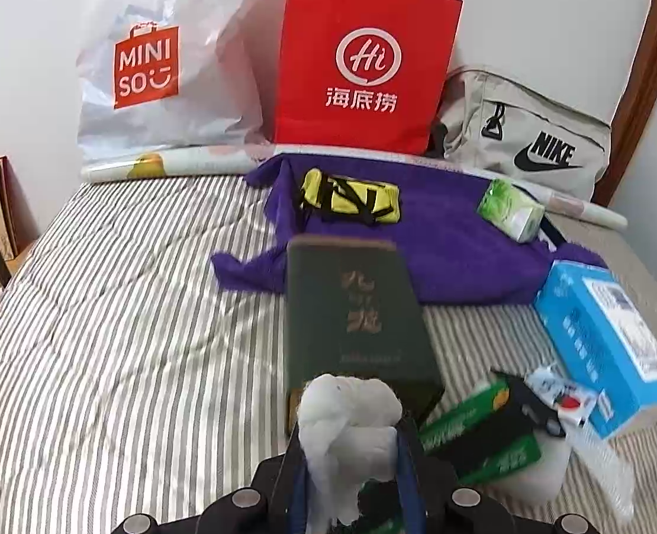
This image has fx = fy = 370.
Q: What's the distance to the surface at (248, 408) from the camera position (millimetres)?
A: 209 mm.
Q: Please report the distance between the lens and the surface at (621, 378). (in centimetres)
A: 19.3 cm.
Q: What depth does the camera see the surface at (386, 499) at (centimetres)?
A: 16.1 cm.
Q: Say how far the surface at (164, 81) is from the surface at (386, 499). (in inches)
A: 17.8 in.
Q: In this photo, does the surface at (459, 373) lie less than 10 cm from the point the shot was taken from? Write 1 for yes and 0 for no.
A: 0
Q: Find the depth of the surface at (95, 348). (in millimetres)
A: 228 mm.
